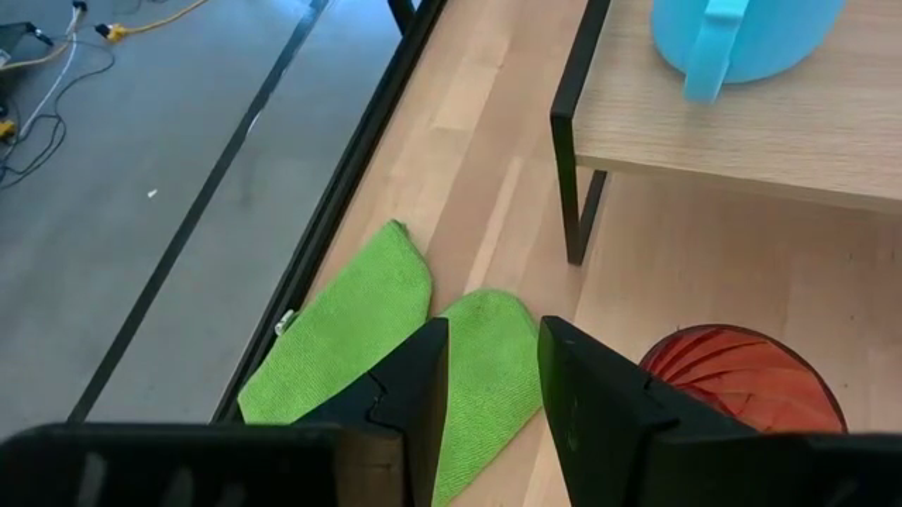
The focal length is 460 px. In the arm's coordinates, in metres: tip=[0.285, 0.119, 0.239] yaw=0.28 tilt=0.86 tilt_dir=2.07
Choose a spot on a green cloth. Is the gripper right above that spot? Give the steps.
Green cloth: pixel (493, 364)
Going straight down, the gripper lands at: (560, 444)
Offset right in the image ~ -0.043 m
Offset up in the image ~ 0.058 m
Image right, in the arm's axes = (cos(yaw), sin(yaw)) = (cos(0.28), sin(0.28)) = (0.961, 0.276)
Image up, in the arm's axes = (-sin(yaw), cos(yaw)) = (-0.276, 0.961)
Move = offset right * image right + offset up * image up = -0.043 * (0.961, 0.276) + 0.058 * (-0.276, 0.961) = (-0.057, 0.044) m
New position = tip + move = (0.285, 0.119) + (-0.057, 0.044) = (0.228, 0.163) m
Distance to move = sqrt((-0.057)**2 + 0.044**2) = 0.072 m
Lined up (within 0.02 m)? 0.072 >= 0.02, so no
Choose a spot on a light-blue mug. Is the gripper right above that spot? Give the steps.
Light-blue mug: pixel (730, 41)
Going straight down, the gripper lands at: (560, 444)
Offset right in the image ~ 0.093 m
Offset up in the image ~ 0.125 m
Image right, in the arm's axes = (cos(yaw), sin(yaw)) = (cos(0.28), sin(0.28)) = (0.961, 0.276)
Image up, in the arm's axes = (-sin(yaw), cos(yaw)) = (-0.276, 0.961)
Move = offset right * image right + offset up * image up = 0.093 * (0.961, 0.276) + 0.125 * (-0.276, 0.961) = (0.055, 0.146) m
New position = tip + move = (0.285, 0.119) + (0.055, 0.146) = (0.340, 0.265) m
Distance to move = sqrt(0.055**2 + 0.146**2) = 0.156 m
Lined up (within 0.02 m)? 0.156 >= 0.02, so no
